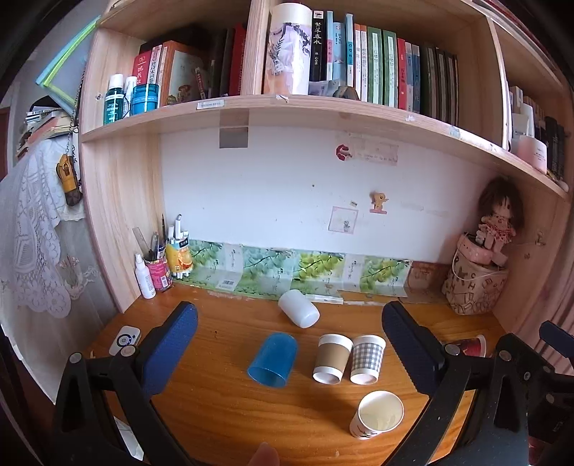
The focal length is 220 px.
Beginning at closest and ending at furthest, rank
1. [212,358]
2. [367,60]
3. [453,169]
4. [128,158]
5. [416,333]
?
[416,333]
[367,60]
[212,358]
[128,158]
[453,169]

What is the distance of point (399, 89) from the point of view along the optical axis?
305mm

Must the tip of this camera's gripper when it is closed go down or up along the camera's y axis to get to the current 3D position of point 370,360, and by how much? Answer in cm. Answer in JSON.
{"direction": "down", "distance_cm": 18.5}

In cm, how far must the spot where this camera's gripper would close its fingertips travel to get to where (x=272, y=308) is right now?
44.2

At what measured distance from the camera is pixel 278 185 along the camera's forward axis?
1.863 feet

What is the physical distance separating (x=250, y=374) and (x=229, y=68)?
0.573 m

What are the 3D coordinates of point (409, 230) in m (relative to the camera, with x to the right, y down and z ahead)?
(0.354, -0.026, 0.568)

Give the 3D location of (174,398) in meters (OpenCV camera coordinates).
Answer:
(-0.204, 0.288, 0.282)

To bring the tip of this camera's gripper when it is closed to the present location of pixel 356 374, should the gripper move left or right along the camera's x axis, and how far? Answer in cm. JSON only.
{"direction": "right", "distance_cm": 12.3}

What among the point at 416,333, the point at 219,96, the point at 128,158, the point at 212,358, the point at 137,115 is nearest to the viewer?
the point at 416,333

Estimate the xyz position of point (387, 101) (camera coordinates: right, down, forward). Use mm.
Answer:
(184, -253, 317)

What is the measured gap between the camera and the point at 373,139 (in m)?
0.487

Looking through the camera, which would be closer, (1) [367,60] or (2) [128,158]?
(1) [367,60]

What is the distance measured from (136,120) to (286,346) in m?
0.468

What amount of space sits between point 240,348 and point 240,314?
0.107 m

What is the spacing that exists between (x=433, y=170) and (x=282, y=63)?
1.612ft

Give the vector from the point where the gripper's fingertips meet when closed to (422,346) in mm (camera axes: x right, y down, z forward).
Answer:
(53, 7, -63)

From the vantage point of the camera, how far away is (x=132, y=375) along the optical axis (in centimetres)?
5.1

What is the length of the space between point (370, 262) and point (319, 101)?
0.509m

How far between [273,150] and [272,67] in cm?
30.5

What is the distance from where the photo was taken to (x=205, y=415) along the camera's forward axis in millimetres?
265

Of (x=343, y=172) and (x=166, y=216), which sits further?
(x=166, y=216)

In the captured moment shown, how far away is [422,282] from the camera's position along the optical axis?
0.626 m

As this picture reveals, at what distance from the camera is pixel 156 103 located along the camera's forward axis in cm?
34.3

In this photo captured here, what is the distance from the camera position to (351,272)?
643 millimetres

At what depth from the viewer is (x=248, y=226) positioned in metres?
0.626
